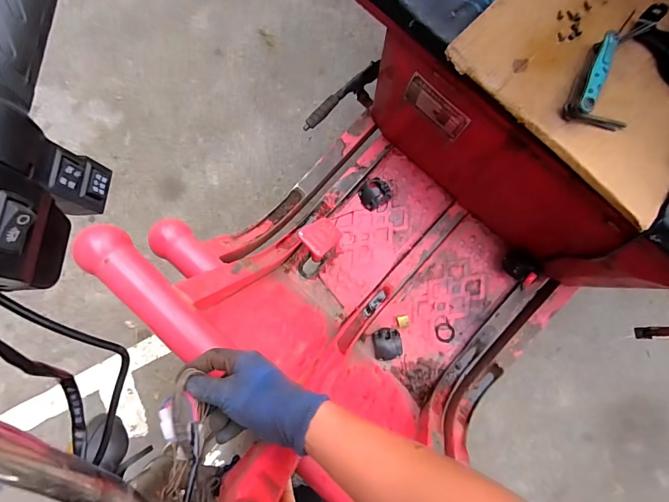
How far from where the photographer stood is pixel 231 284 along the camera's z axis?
23.84 inches

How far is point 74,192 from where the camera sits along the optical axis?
0.610ft

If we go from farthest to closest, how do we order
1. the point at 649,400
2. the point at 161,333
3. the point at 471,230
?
the point at 649,400
the point at 471,230
the point at 161,333

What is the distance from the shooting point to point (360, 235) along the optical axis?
0.827 meters

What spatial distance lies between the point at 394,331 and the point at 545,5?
595 millimetres

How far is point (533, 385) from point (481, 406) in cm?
15.8

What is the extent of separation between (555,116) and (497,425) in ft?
2.700

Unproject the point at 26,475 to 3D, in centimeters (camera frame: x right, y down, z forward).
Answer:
(-14.8, 10.8, 18.0)

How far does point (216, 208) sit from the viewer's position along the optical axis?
106.5 cm

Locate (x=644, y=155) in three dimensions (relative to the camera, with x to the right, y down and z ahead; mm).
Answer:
(392, -121, 473)

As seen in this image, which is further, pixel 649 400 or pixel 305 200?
pixel 649 400

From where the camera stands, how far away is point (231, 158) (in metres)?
1.074

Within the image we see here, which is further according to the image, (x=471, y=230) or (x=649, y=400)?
(x=649, y=400)

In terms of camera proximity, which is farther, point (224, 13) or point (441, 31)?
point (224, 13)

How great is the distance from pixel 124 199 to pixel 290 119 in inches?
21.88

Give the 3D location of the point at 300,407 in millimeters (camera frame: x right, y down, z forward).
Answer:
(-31, 141, 338)

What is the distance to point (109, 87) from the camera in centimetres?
107.3

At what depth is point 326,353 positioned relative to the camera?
2.258 feet

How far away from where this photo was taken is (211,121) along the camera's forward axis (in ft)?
3.532

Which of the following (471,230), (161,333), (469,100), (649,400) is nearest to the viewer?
(161,333)

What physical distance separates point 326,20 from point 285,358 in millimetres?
936

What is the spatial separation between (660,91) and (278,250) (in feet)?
2.158

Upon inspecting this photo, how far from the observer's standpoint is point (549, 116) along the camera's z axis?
18.79 inches
